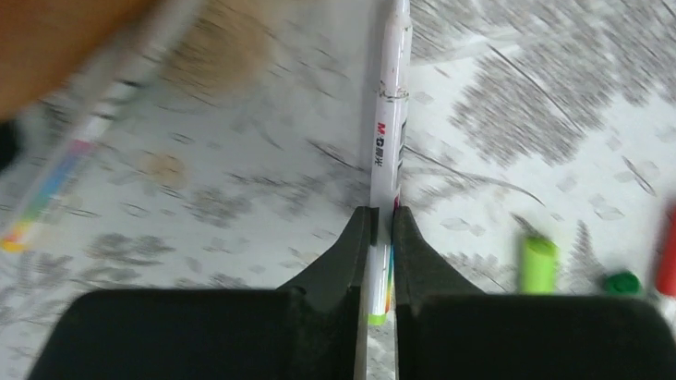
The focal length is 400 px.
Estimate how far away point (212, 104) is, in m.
0.13
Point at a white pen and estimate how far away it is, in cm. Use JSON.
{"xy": [397, 42], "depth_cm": 11.7}
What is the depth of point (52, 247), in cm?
15.5
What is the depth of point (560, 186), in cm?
14.9
